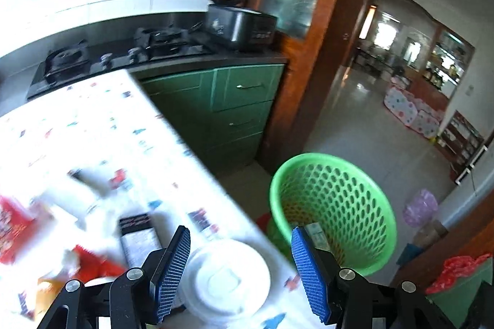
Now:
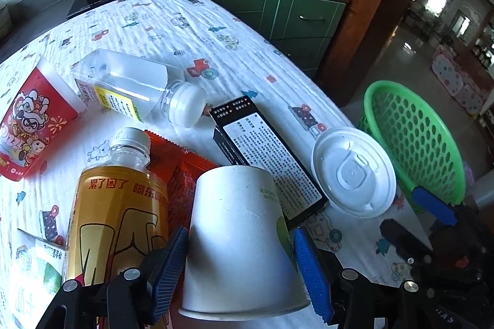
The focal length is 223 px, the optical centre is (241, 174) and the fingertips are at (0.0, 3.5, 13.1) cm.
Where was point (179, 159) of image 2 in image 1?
[99, 266]
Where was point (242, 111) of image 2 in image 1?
[140, 226]
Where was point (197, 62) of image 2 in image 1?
[118, 172]
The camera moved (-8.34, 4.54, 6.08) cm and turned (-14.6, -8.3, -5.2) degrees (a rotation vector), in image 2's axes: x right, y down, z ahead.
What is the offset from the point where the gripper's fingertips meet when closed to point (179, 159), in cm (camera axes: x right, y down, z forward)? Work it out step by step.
Same point in image 1: (99, 266)
Lens distortion: too large to triangulate
Depth by eye ≈ 17.5 cm
Right of the camera = (x − centre x) × depth / focal length = (179 − 241) × 17.5 / 223 = -4.9 cm
Down from the camera = (y − centre y) × depth / focal length = (159 − 174) × 17.5 / 223 = -1.2 cm
Offset = (right, down, depth) − fingertips = (-4.9, -1.2, 17.5) − (0.0, 3.5, 13.1) = (-4.9, -4.7, 4.4) cm
If I closed now, would that point be between the fingertips? no
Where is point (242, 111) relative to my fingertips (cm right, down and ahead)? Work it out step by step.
Same point in image 1: (140, 226)
Lens distortion: too large to triangulate
Depth by eye ≈ 19.6 cm
Right of the camera ≈ 0.1 cm
Down from the camera ≈ -5.7 cm
Offset = (right, down, depth) − fingertips = (0.1, -5.7, 19.6) − (0.0, 3.5, 13.1) = (0.1, -9.2, 6.5) cm
If I closed now, would that point be between the fingertips? no
